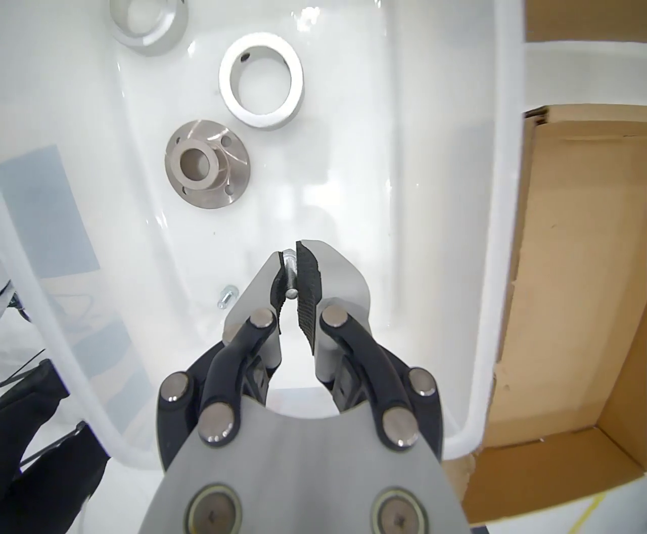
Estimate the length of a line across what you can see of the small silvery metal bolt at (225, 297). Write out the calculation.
Real size ≈ 2.1 cm
Opposite edges: (217, 305), (236, 287)
Apparent size = sqrt((236 - 217)^2 + (305 - 287)^2) = 26 px
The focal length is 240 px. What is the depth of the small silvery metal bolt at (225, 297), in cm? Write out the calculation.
Distance = focal length * real size / apparent size = 240 * 2.1 / 26 = 19.4 cm
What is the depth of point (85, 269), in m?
0.148
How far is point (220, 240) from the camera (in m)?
0.186
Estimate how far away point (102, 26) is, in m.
0.137
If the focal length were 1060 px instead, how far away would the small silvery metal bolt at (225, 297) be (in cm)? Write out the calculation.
Distance = focal length * real size / apparent size = 1060 * 2.1 / 26 = 85.6 cm
